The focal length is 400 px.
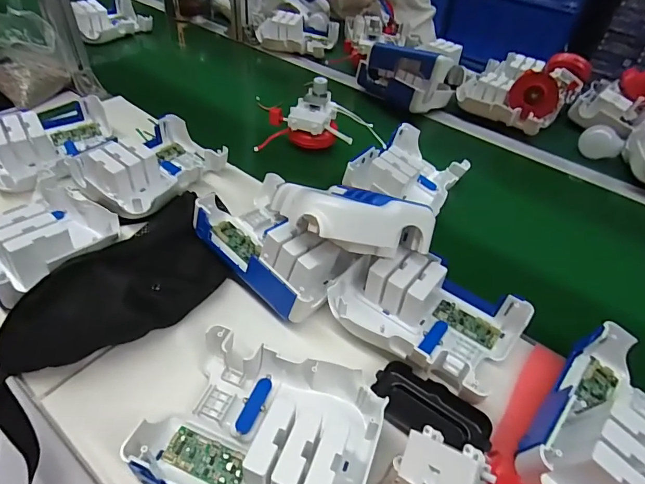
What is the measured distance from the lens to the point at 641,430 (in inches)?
12.86

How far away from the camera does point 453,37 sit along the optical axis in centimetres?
203.4

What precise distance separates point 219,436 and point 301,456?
94 mm

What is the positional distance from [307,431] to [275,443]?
2.6cm

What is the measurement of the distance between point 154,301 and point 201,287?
5.5cm

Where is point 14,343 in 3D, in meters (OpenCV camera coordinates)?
(-0.301, 0.099, 0.395)

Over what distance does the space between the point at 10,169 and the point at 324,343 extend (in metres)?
0.535

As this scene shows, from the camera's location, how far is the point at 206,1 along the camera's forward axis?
1171mm

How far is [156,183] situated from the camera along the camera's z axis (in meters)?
0.591

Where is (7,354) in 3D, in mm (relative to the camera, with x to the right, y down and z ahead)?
(-310, 111, 397)

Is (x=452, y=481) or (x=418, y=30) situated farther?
(x=418, y=30)

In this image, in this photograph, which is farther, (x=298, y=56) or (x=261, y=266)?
(x=298, y=56)

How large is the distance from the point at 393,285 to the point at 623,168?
0.630 m

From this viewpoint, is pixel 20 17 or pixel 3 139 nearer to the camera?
pixel 3 139

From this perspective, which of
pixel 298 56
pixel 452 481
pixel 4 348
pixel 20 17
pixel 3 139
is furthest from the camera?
pixel 298 56

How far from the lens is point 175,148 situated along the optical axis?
66.8 centimetres

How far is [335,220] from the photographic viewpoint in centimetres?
38.3

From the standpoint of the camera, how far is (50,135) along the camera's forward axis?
0.646 meters

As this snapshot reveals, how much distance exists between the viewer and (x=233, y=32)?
3.504ft

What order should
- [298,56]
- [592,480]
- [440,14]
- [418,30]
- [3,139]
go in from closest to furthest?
[592,480]
[3,139]
[298,56]
[418,30]
[440,14]

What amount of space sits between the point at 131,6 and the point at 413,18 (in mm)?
796

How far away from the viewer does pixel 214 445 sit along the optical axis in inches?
13.95

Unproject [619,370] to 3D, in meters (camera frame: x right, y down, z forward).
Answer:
(0.308, 0.133, 0.420)
